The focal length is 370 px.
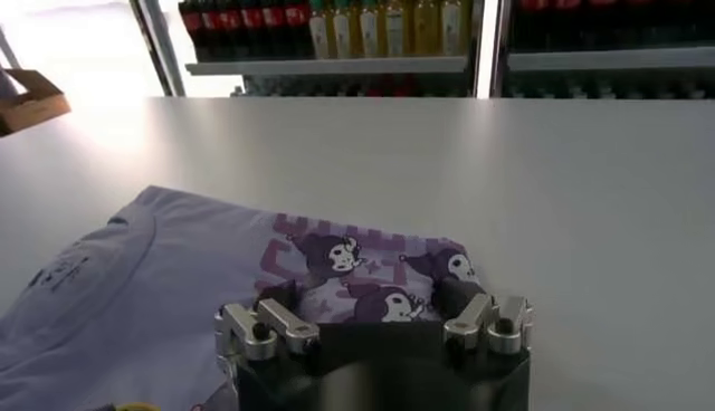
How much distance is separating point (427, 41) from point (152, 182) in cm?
82.4

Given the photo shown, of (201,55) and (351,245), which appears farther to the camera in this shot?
(201,55)

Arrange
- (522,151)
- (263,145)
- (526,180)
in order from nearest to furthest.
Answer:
(526,180), (522,151), (263,145)

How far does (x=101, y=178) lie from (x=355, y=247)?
30.2 cm

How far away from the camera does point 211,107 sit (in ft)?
1.688

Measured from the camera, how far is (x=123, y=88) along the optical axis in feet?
7.233

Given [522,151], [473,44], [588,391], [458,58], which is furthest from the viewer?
[458,58]

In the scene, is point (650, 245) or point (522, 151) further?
point (522, 151)

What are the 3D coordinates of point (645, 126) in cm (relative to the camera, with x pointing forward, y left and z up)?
(38.1, -29.4, 8.6)

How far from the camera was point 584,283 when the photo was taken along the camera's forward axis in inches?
8.78

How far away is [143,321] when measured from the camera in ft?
0.689

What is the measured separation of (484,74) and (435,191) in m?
0.657

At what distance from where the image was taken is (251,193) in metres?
0.332

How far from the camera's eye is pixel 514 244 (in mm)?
255

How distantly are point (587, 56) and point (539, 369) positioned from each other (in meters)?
0.909

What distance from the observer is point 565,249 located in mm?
247

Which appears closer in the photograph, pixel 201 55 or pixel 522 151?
pixel 522 151

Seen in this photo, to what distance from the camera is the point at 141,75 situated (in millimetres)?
2116

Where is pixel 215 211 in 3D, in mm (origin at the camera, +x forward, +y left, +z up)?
(278, 111, -1)

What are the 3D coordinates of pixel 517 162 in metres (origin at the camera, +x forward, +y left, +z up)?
(0.342, -0.144, 0.044)

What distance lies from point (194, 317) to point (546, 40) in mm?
986

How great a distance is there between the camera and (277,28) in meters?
1.059

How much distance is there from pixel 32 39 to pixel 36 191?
2.631 meters
